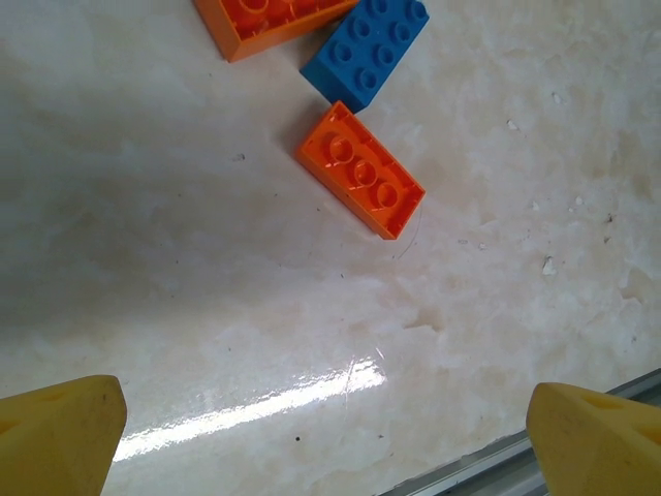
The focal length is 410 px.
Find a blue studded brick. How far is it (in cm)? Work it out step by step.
Location: (366, 50)
Endpoints: (341, 23), (394, 68)
Size in pixels = √((394 - 341)² + (68 - 23)²) = 70 px
Physical size ≈ 3.1 cm
Distance from the camera = focal length · physical size / size in pixels = 410 · 3.1 / 70 = 18.2 cm
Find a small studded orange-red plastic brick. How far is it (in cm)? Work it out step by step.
Location: (362, 183)
Endpoints: (314, 127), (410, 216)
Size in pixels = √((410 - 314)² + (216 - 127)²) = 131 px
Physical size ≈ 6.4 cm
Distance from the camera = focal length · physical size / size in pixels = 410 · 6.4 / 131 = 20.0 cm
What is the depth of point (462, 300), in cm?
23.6
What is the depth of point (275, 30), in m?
0.162
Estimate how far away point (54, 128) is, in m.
0.147
